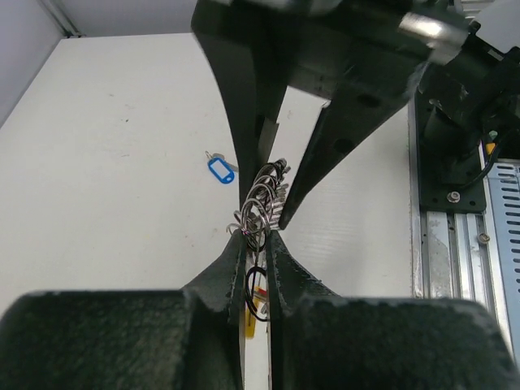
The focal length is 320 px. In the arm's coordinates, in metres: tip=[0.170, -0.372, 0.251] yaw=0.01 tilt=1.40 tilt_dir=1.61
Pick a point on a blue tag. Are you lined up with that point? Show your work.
Blue tag: at (217, 166)
Going straight down, the gripper lands at: (298, 319)
Gap right in the picture ≈ -0.105 m
Gap up in the picture ≈ 0.207 m
Picture right, in the arm's axes = (cos(yaw), sin(yaw)) = (cos(0.01), sin(0.01)) = (1.000, 0.010)
Picture up, in the arm's axes = (-sin(yaw), cos(yaw)) = (-0.010, 1.000)
Move = gap right × picture right + gap up × picture up = -0.105 × (1.000, 0.010) + 0.207 × (-0.010, 1.000) = (-0.107, 0.206) m
Target = tip + move = (0.170, -0.372) + (-0.107, 0.206) = (0.063, -0.166) m
Distance to move = √((-0.107)² + 0.206²) = 0.232 m
Lined up (within 0.02 m)? 0.232 ≥ 0.02, so no
